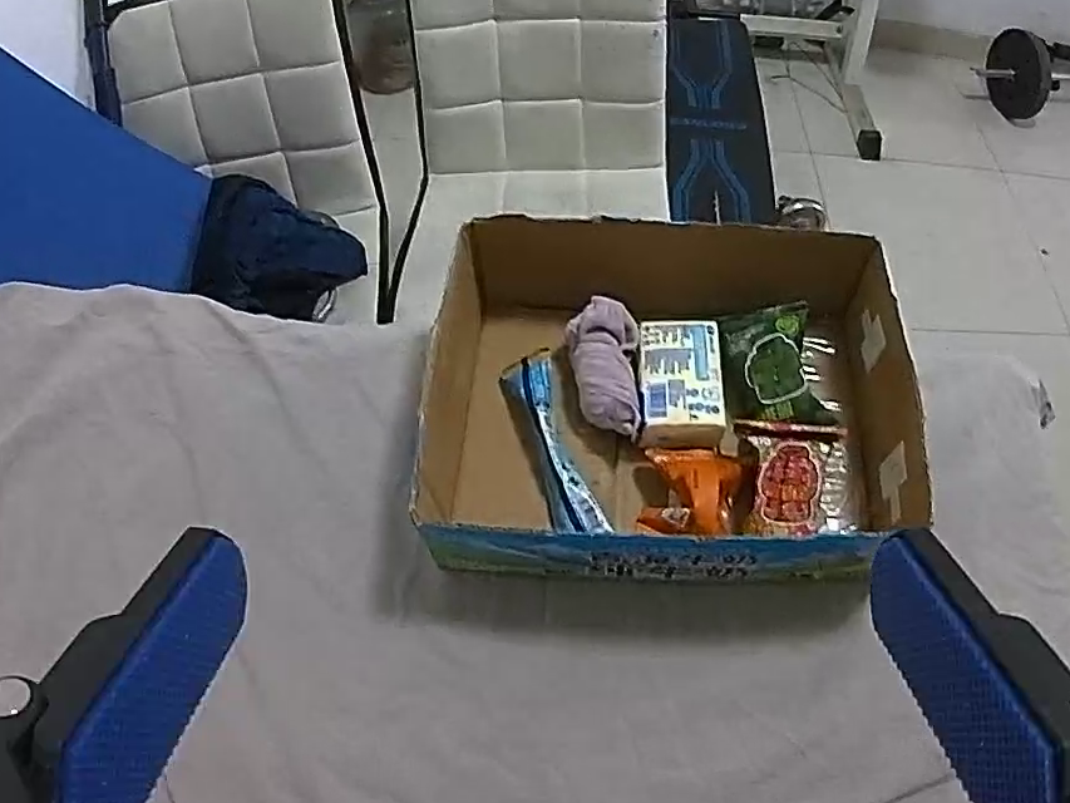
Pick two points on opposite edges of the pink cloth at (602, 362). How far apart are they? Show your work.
Physical size: about 10.5 cm
Edge pixels: (600, 296), (604, 428)
Apparent size = sqrt((604 - 600)^2 + (428 - 296)^2) = 132 px
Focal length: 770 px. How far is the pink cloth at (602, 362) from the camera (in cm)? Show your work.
Distance = focal length * physical size / apparent size = 770 * 10.5 / 132 = 61.2 cm
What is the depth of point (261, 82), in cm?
107.6
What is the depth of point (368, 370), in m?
0.654
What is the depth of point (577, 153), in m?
1.264
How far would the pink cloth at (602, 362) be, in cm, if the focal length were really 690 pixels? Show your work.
Distance = focal length * physical size / apparent size = 690 * 10.5 / 132 = 54.9 cm
